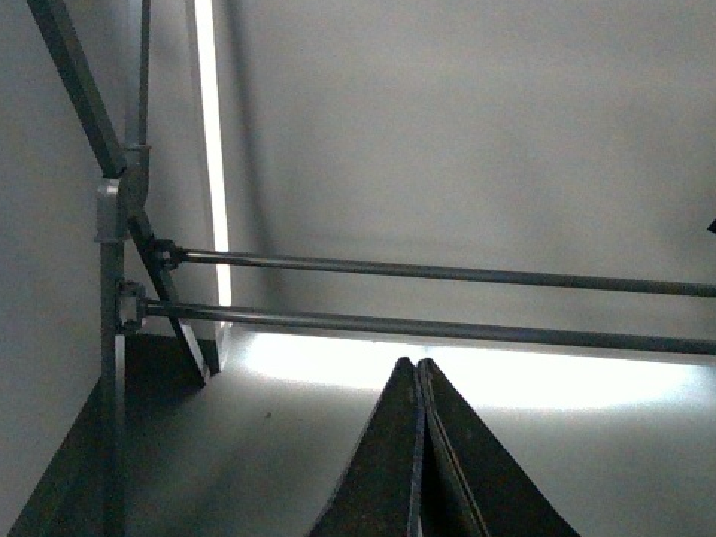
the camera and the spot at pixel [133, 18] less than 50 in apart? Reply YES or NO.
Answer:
YES
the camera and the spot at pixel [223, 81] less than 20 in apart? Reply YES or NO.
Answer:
NO
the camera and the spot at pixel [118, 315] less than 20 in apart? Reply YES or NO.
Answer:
NO
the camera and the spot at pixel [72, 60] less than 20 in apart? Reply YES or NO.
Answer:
NO
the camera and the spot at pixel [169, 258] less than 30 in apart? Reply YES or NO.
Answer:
NO
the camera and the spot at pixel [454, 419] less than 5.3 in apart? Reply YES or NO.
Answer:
YES
